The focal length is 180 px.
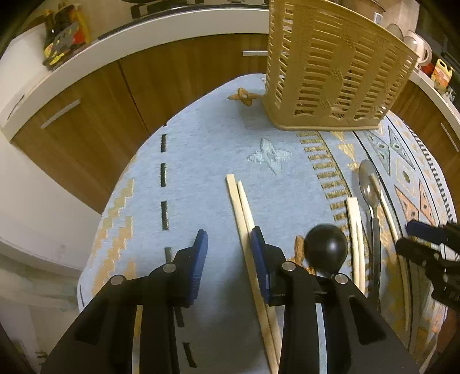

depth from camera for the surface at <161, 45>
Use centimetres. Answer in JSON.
{"answer_cm": 20.8}

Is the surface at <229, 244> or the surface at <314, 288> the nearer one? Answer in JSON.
{"answer": "surface at <314, 288>"}

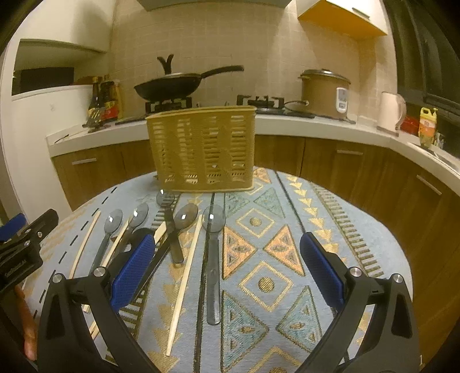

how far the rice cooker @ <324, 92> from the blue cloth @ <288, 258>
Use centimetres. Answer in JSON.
{"answer_cm": 78.9}

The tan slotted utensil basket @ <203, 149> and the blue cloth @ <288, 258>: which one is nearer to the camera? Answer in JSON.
{"answer": "blue cloth"}

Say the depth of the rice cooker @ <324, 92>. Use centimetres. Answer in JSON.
{"answer_cm": 64.6}

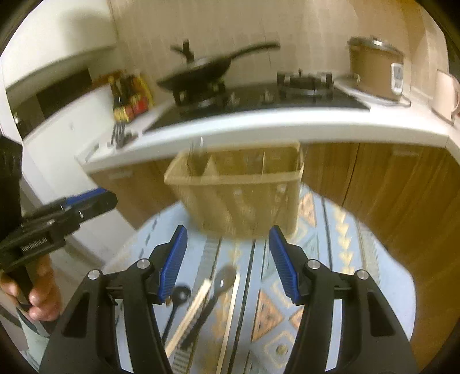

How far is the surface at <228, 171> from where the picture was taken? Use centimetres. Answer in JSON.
{"answer_cm": 28.8}

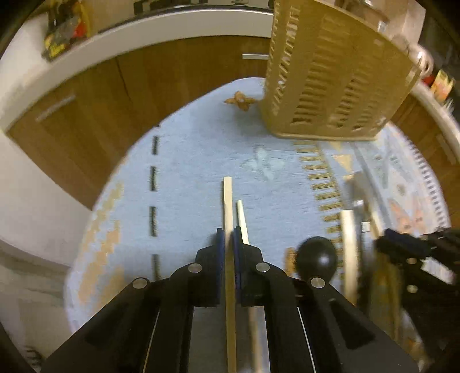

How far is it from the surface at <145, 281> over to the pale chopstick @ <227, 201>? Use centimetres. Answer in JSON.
{"answer_cm": 9.2}

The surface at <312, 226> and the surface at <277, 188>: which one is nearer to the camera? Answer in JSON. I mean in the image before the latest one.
{"answer": "surface at <277, 188>"}

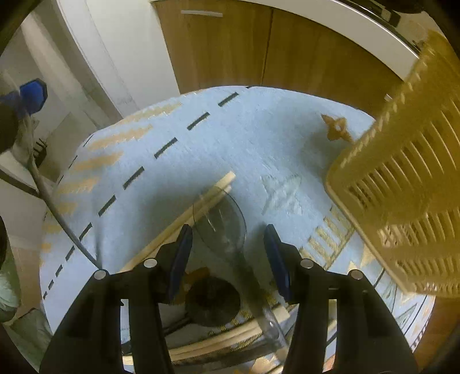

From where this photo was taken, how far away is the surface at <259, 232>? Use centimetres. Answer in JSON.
{"answer_cm": 12.7}

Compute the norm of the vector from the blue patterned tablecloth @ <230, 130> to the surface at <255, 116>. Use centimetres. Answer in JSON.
{"answer_cm": 2.9}

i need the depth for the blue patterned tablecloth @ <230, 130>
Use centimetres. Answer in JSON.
{"answer_cm": 15.7}

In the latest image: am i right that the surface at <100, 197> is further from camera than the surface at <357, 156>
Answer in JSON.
{"answer": true}

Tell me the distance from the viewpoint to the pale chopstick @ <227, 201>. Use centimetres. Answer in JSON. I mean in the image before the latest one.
{"answer_cm": 14.4}

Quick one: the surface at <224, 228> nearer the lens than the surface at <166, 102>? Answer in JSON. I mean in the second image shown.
{"answer": true}

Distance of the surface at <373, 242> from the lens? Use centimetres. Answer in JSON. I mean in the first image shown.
{"answer_cm": 11.8}

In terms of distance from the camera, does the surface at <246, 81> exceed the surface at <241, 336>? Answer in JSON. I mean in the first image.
{"answer": true}

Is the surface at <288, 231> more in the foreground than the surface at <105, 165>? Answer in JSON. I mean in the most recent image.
{"answer": true}

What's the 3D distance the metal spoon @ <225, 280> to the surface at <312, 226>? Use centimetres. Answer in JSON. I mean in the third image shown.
{"answer_cm": 17.5}

